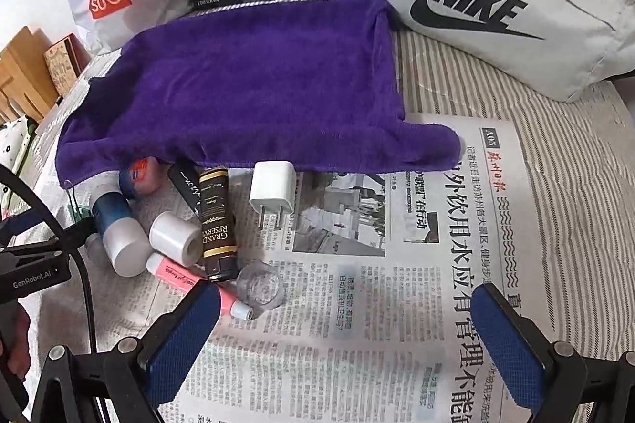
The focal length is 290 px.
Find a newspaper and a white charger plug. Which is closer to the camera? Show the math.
Newspaper: at (370, 384), depth ≈ 14.5 cm
White charger plug: at (272, 190), depth ≈ 18.3 cm
Compare the depths: 14.5 < 18.3
Closer to the camera: newspaper
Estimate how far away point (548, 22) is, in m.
0.19
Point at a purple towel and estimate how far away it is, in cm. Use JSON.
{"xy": [296, 82], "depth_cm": 25.7}
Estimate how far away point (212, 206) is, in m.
0.18
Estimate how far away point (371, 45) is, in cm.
27.0
